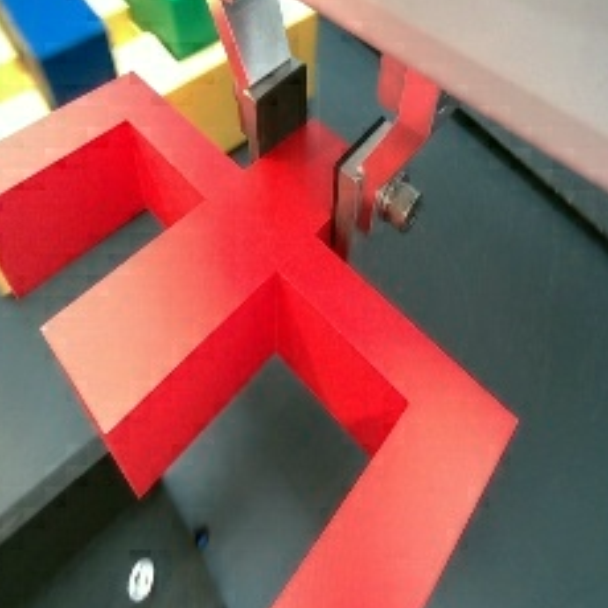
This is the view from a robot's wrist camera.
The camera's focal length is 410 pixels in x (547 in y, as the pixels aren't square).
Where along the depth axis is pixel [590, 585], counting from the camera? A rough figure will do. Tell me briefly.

Roughly 7 in.

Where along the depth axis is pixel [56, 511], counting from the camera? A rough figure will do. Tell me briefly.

Roughly 6 in.

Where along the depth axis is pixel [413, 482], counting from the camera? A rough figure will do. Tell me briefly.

Roughly 4 in.

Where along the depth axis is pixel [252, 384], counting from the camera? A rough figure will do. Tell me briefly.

Roughly 8 in.

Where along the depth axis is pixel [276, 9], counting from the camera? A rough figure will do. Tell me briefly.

Roughly 5 in.

